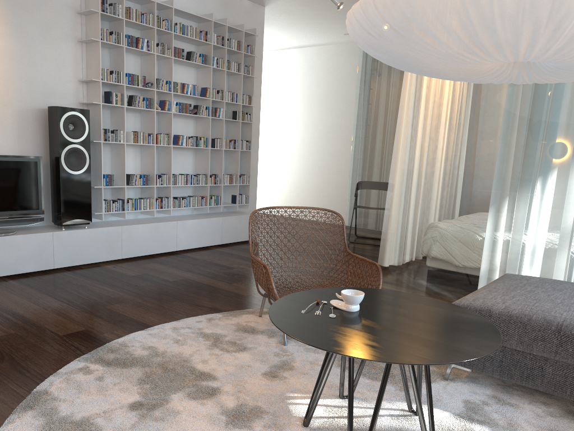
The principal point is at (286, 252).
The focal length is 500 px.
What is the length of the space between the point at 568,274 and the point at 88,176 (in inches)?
146

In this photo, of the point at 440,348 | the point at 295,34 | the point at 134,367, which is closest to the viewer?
the point at 440,348

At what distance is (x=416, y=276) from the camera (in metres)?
3.71

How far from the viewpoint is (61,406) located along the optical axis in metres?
2.00

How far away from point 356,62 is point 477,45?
608 centimetres

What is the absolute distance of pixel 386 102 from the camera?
145 inches

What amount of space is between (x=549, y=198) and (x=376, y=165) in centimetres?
123

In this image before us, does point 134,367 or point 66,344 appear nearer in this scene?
point 134,367

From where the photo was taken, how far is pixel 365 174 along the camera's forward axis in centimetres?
387

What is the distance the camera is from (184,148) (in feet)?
17.7

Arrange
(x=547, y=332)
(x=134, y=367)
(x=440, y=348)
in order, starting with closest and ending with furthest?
1. (x=440, y=348)
2. (x=547, y=332)
3. (x=134, y=367)

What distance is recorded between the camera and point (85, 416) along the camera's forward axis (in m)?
1.94

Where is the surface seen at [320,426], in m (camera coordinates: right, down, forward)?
(0.13, 0.69, 1.96)

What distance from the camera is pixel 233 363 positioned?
249 centimetres

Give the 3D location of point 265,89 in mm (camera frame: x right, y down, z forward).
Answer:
(-363, -2816, 8557)

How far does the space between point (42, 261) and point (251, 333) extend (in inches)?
83.2

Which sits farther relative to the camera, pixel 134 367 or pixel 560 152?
pixel 560 152

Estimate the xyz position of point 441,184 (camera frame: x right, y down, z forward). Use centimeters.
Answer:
(109, -48, 351)

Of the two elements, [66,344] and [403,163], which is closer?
[66,344]

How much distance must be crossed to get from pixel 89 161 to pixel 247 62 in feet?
8.05

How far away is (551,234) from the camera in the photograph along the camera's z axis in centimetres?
311

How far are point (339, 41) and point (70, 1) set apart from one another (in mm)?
4398

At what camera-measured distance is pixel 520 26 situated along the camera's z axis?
1571 mm
